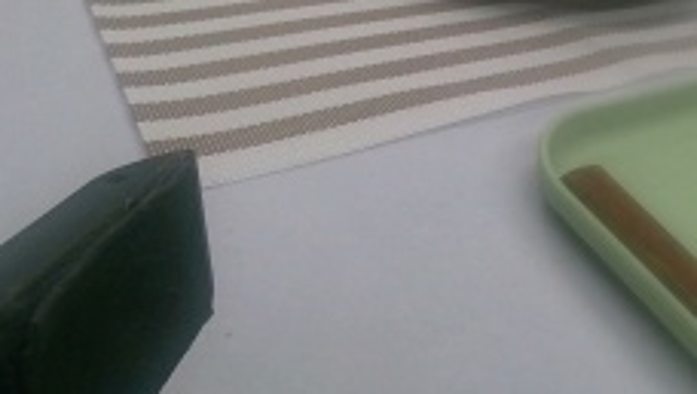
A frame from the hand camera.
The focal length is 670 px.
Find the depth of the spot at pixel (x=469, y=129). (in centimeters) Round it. 23 centimeters
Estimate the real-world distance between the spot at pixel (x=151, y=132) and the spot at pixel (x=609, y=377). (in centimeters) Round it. 16 centimeters
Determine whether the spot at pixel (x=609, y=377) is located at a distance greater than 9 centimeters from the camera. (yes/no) yes
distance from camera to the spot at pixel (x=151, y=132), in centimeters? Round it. 23 centimeters
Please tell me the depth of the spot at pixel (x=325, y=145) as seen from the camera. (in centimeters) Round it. 22 centimeters
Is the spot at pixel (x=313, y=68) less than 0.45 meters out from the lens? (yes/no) yes
